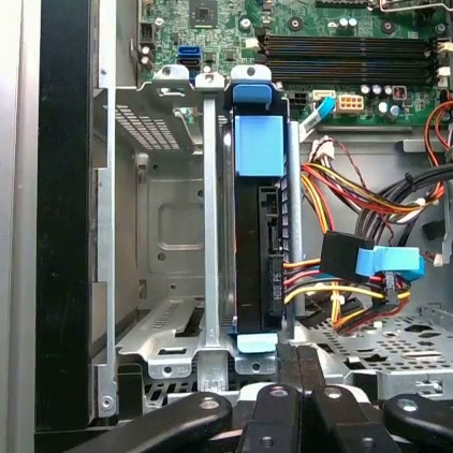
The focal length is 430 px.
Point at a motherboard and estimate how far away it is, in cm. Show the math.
Pixel: (288, 4)
Edges: (140, 32), (448, 32)
Size in pixels = 448 - 140 = 308 px
True size ≈ 24.5 cm
Distance = focal length × true size / size in pixels = 430 × 24.5 / 308 = 34.2 cm
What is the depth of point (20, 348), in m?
0.321
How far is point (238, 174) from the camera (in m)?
0.182
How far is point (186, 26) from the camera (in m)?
0.329
